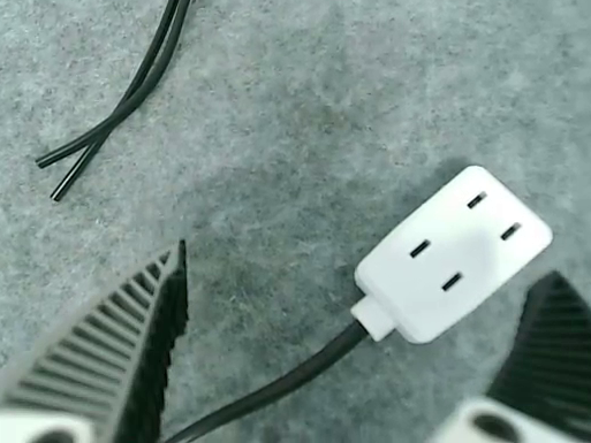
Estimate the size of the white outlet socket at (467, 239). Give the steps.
Physical size ≈ 5.0 cm
Opposite edges: (383, 312), (517, 198)
Size in pixels = √((517 - 383)² + (312 - 198)²) = 176 px
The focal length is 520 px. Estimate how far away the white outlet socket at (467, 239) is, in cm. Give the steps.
Distance = focal length × physical size / size in pixels = 520 × 5.0 / 176 = 14.8 cm
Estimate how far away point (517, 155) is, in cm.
17.4
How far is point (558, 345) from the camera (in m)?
0.086
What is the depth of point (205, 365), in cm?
16.5
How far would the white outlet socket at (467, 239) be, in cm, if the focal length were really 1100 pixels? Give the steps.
Distance = focal length × physical size / size in pixels = 1100 × 5.0 / 176 = 31.2 cm
